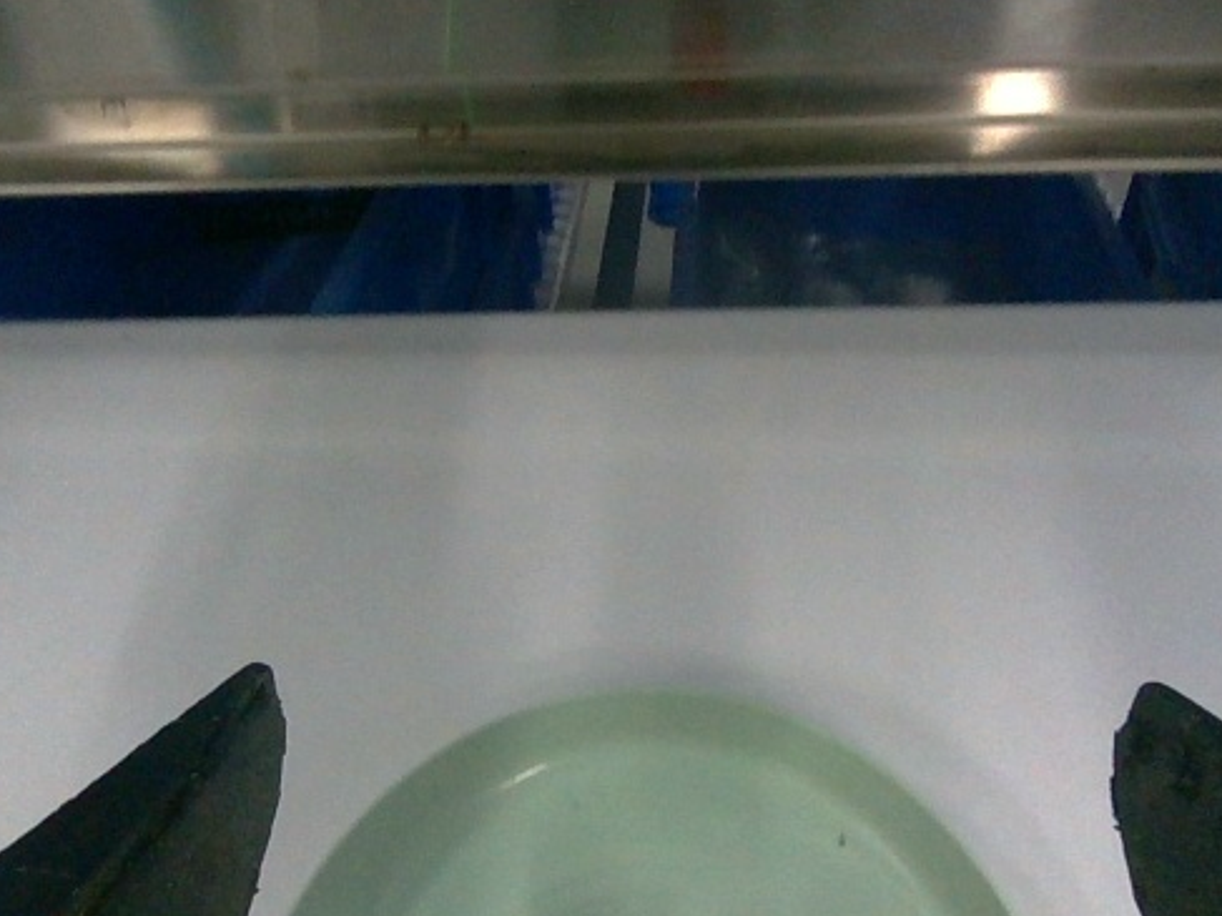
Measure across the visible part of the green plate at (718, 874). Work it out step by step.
Physical size ≈ 16.1 cm
Opposite edges: (319, 874), (979, 874)
Size in pixels = 979 - 319 = 660 px
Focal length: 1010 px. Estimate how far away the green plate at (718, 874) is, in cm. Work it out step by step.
Distance from the camera = focal length × physical size / size in pixels = 1010 × 16.1 / 660 = 24.6 cm
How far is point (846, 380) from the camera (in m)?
0.359
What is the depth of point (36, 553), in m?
0.343
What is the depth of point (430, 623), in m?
0.311
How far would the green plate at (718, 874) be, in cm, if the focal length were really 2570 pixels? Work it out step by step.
Distance from the camera = focal length × physical size / size in pixels = 2570 × 16.1 / 660 = 62.7 cm
